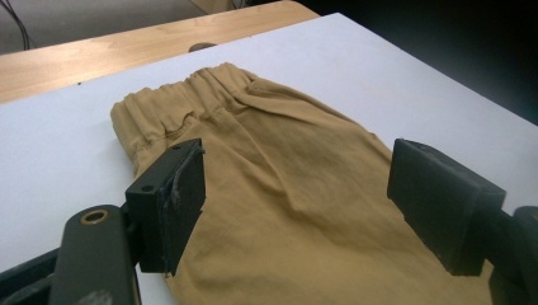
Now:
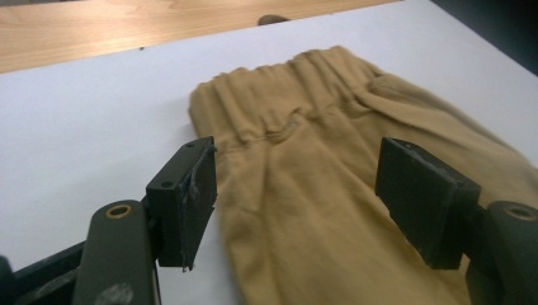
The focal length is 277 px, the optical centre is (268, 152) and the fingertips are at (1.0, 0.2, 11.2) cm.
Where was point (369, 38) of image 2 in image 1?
[283, 52]
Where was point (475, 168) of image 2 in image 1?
[323, 136]
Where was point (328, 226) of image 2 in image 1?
[223, 198]
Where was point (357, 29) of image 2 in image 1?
[272, 46]
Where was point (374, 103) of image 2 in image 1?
[248, 101]
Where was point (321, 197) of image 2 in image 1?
[215, 175]
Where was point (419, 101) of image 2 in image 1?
[284, 95]
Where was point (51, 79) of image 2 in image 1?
[0, 115]
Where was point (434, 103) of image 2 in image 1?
[294, 95]
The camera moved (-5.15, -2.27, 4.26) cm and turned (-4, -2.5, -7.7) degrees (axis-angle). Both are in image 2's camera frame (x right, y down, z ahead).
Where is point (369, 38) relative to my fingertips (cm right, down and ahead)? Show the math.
Same point in image 1: (283, 52)
Lens distortion: small
With the camera's turn undone = (283, 52) rotated by (4, 2.5, 7.7) degrees = (311, 33)
Shift in x = 311 - 369 = -58 px
Pixels from centre = 311 - 268 = 43 px
Depth = (focal length × move right - pixels from centre × move ahead) / shift = (277 × (-5.15) - 43 × 4.26) / (-58) = (-1426.55 - 183.18) / (-58) = -1609.73 / (-58) = 27.8 cm
Right of the camera = (x - centre x) × depth / focal length = (369 - 268) × 27.8 / 277 = 10.1 cm
Down from the camera = (y - centre y) × depth / focal length = (38 - 152) × 27.8 / 277 = -11.4 cm
From the fingertips = (right, down, depth) - fingertips = (10.1, -11.4, 27.8) - (1.0, 0.2, 11.2) = (9.1, -11.6, 16.6) cm
Between the fingers? no
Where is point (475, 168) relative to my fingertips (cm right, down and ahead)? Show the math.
Same point in image 1: (323, 136)
Lens distortion: small
With the camera's turn undone = (323, 136) rotated by (4, 2.5, 7.7) degrees = (339, 125)
Shift in x = 339 - 475 = -136 px
Pixels from centre = 339 - 268 = 71 px
Depth = (focal length × move right - pixels from centre × move ahead) / shift = (277 × (-5.15) - 71 × 4.26) / (-136) = (-1426.55 - 302.46) / (-136) = -1729.01 / (-136) = 12.7 cm
Right of the camera = (x - centre x) × depth / focal length = (475 - 268) × 12.7 / 277 = 9.5 cm
Down from the camera = (y - centre y) × depth / focal length = (168 - 152) × 12.7 / 277 = 0.7 cm
From the fingertips = (right, down, depth) - fingertips = (9.5, 0.7, 12.7) - (1.0, 0.2, 11.2) = (8.5, 0.5, 1.5) cm
Between the fingers? no
